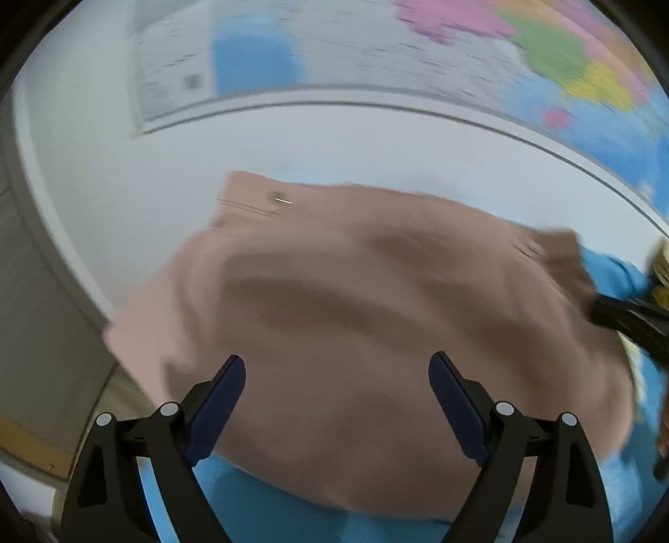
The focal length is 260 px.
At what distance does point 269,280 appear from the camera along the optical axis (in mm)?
175

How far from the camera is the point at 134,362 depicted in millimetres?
137

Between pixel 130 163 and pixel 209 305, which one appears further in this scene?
pixel 130 163

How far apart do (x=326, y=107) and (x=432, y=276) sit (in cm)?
17.2

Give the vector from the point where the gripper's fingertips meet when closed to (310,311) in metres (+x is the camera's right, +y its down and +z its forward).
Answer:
(-0.015, -0.019, 0.031)

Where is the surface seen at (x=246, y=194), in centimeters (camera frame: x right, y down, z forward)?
(-8.6, -9.0, 23.0)

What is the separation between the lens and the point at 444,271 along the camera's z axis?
177 millimetres

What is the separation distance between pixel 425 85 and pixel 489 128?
0.07m

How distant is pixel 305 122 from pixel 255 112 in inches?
2.12

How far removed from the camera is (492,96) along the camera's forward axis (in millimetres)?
139

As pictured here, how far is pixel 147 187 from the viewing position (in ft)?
0.97

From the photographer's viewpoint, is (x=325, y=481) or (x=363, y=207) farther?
(x=363, y=207)

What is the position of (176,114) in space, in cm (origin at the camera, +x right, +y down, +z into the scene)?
(-18.5, -20.2, 20.7)

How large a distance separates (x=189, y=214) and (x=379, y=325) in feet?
1.03

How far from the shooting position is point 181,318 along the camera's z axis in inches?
6.08

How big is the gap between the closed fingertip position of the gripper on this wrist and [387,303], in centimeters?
5.4

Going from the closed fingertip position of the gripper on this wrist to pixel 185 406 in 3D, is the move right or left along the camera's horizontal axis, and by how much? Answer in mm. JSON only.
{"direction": "left", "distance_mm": 52}

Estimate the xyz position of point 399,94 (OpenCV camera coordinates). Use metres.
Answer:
(0.055, -0.162, 0.166)

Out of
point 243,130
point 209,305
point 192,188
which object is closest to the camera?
point 209,305

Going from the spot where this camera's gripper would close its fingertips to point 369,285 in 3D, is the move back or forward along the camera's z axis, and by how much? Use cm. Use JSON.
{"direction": "forward", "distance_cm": 3.9}

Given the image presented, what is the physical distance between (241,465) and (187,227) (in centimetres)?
34.3

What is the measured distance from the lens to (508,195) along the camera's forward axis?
0.20m

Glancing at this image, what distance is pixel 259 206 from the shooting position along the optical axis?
0.754 ft

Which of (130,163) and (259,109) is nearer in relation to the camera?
(259,109)

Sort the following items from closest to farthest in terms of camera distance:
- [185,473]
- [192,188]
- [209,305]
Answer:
[185,473], [209,305], [192,188]

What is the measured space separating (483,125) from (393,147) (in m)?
0.09

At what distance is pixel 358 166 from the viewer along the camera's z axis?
22.6cm
